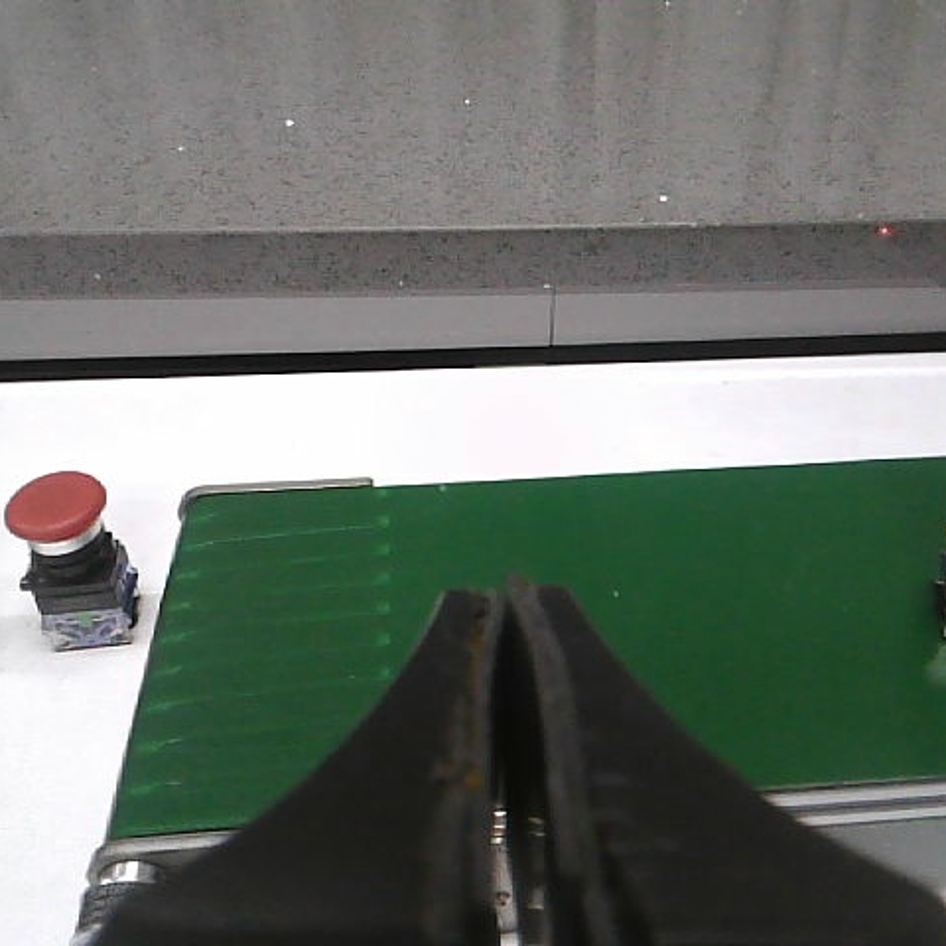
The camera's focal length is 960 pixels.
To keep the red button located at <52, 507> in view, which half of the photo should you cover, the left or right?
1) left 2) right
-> 2
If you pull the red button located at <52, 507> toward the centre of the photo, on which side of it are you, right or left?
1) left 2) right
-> 2
